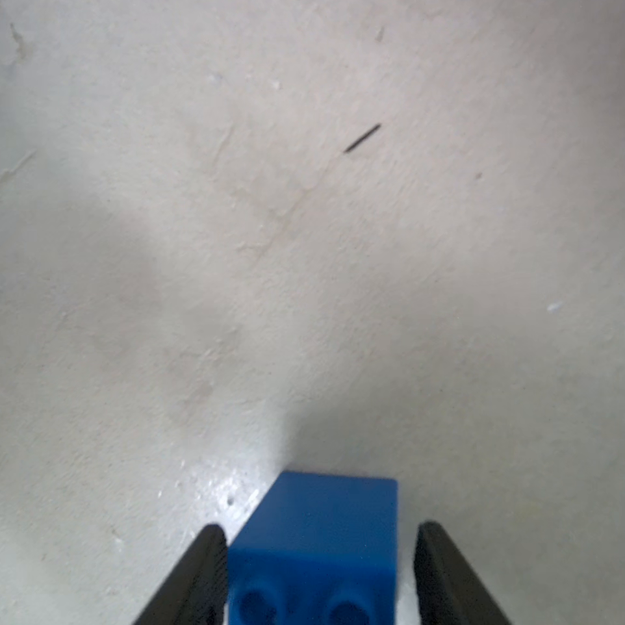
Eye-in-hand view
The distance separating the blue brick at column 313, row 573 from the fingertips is 1.6 cm.
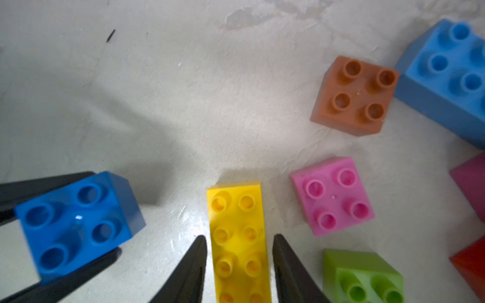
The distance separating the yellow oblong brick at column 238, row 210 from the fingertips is 2.0 cm.
